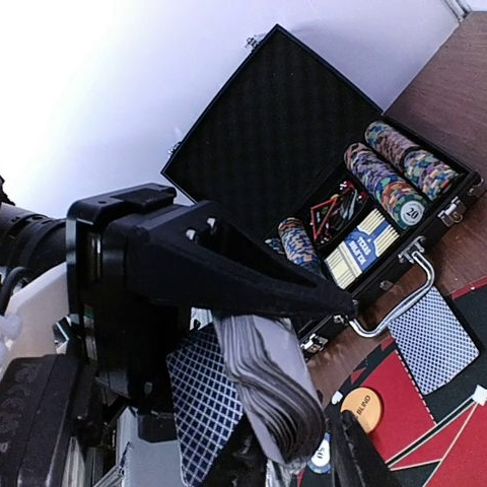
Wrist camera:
### In the direction the gripper is pointing, how far off is the orange big blind button at pixel [362, 401]? A rough figure will do.
That'd be 16 cm.

### Would you say the orange big blind button at pixel [362, 401] is left or right of the gripper?
right

